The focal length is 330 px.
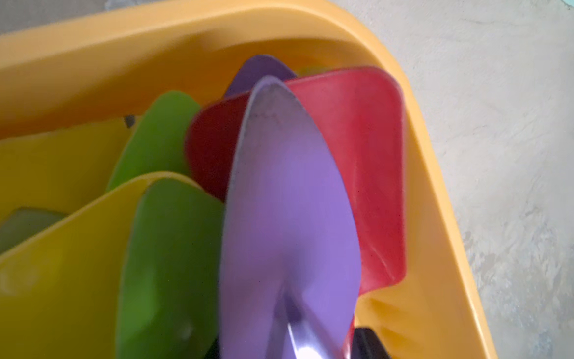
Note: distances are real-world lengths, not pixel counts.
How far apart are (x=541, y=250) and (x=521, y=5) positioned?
0.182 meters

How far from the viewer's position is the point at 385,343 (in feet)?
0.556

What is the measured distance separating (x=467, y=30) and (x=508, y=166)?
3.83 inches

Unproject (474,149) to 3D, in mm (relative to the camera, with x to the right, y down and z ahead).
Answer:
(128, -20, 220)

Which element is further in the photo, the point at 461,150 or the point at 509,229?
the point at 509,229

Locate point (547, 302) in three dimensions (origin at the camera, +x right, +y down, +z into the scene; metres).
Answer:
(0.205, 0.090, 0.258)

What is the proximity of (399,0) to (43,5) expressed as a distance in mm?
174

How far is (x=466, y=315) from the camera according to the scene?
12.1 cm

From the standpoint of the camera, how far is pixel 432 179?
10.9cm

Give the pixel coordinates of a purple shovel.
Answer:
(286,219)

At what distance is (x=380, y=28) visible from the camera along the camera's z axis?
0.597 feet

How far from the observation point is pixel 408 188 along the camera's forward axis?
118mm

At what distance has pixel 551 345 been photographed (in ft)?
0.856

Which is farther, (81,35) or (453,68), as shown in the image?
(453,68)

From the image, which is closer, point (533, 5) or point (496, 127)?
point (496, 127)

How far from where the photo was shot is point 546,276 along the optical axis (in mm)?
258

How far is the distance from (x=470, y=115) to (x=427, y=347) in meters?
0.146

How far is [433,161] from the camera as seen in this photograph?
0.358 ft
